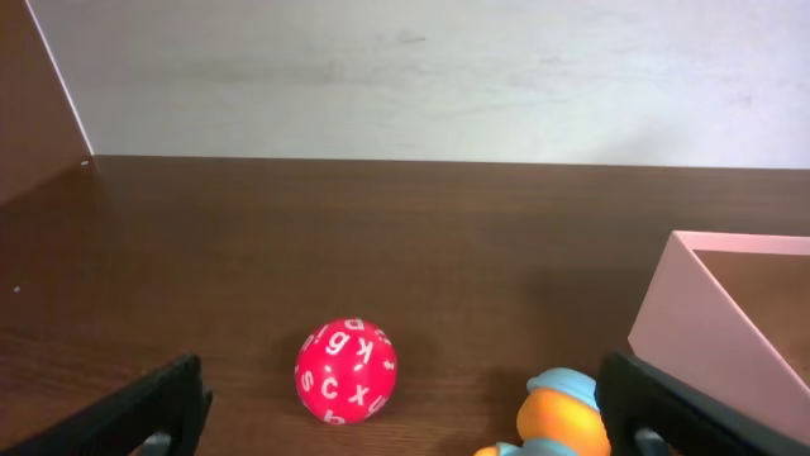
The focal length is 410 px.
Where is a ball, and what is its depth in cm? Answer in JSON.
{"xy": [347, 359], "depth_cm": 23.9}
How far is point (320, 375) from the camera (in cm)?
23.7
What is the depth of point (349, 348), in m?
0.242
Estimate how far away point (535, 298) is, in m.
0.363
